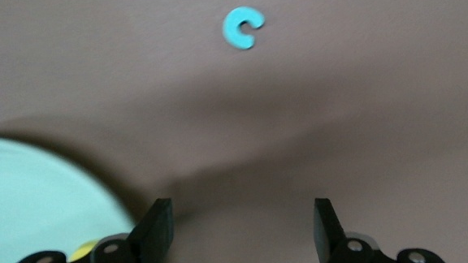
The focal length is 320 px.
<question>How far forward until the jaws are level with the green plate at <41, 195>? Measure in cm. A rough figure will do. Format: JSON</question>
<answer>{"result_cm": 3}</answer>
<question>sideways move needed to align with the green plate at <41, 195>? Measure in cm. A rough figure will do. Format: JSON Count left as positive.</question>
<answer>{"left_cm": 13}</answer>
